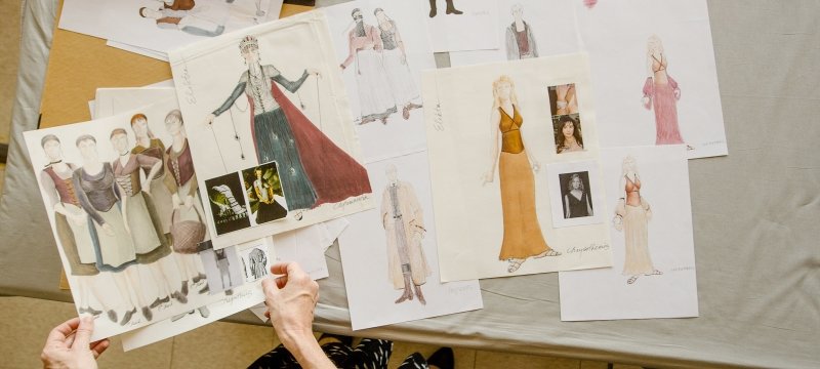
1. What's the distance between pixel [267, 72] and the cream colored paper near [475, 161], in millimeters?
369mm
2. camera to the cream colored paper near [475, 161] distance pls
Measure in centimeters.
128.6cm
